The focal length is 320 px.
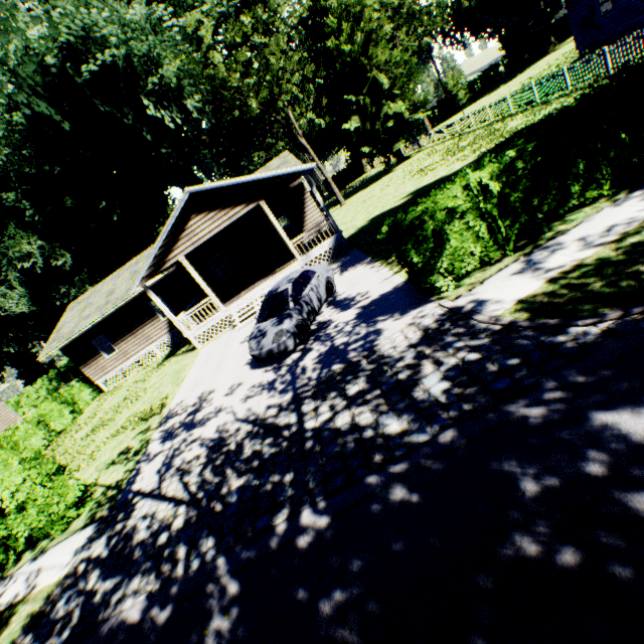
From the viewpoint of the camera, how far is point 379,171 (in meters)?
46.1

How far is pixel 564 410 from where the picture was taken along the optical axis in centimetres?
396

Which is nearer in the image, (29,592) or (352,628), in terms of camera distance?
(352,628)

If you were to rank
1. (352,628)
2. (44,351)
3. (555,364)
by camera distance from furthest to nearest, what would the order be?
(44,351) → (555,364) → (352,628)

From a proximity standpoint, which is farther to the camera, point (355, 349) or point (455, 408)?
point (355, 349)

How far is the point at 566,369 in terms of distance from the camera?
438 cm

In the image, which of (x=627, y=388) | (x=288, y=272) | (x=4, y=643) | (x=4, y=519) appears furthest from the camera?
(x=288, y=272)

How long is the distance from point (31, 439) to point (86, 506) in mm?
13016

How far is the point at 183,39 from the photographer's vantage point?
32.4 m

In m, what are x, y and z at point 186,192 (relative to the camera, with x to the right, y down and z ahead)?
(-6.28, -6.00, 14.93)

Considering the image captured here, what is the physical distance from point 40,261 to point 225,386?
101 feet

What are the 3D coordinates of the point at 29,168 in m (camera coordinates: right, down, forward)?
(-24.62, -12.93, 27.12)

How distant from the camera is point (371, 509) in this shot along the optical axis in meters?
4.31

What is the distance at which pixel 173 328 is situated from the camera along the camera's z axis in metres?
22.7

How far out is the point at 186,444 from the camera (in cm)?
918

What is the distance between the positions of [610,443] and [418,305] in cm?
511

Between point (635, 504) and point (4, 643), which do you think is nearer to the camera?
point (635, 504)

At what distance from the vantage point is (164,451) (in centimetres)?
964

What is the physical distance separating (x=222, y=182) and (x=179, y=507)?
43.4 ft

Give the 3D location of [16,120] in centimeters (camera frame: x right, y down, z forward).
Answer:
(-2475, -1635, 2609)

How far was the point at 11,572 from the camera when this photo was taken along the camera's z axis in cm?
859

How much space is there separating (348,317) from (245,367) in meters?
4.32

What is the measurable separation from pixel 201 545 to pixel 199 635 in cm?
138
